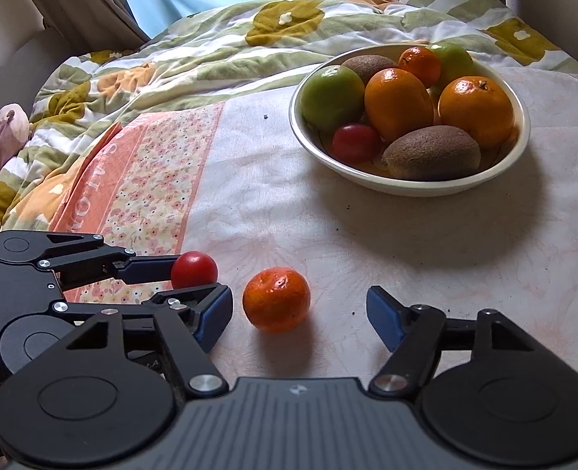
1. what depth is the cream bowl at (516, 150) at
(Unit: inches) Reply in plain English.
Measured from the camera, the cream bowl at (516, 150) is 6.7 inches away.
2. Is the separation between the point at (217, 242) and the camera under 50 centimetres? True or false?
True.
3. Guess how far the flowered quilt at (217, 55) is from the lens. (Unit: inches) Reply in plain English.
The camera is separated from the flowered quilt at (217, 55) by 32.5 inches.
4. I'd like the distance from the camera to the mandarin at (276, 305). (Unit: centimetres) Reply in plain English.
The mandarin at (276, 305) appears at a camera distance of 16.7 centimetres.
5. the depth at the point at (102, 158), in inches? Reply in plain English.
From the viewpoint of this photo, the point at (102, 158) is 13.7 inches away.
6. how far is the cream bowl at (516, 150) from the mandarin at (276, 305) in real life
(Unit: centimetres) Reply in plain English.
The Euclidean distance from the mandarin at (276, 305) to the cream bowl at (516, 150) measures 18.8 centimetres.
